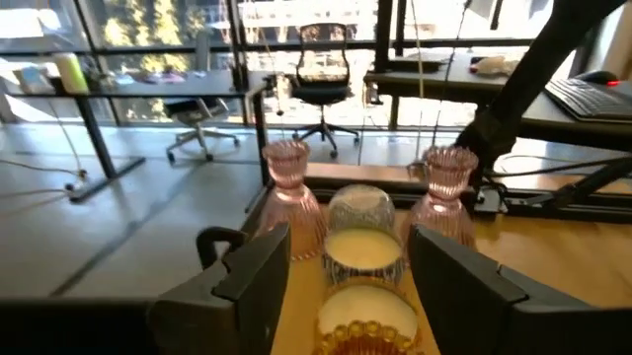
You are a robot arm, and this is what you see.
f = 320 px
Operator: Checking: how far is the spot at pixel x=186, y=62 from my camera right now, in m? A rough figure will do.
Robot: 3.33
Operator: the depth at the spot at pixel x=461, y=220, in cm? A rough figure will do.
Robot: 25
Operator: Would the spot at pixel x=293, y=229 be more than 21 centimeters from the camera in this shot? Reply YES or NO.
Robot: YES
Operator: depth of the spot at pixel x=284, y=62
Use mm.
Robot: 3157
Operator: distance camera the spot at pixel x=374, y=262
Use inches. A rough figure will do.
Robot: 9
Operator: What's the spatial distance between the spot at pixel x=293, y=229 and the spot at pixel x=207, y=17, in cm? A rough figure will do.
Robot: 343
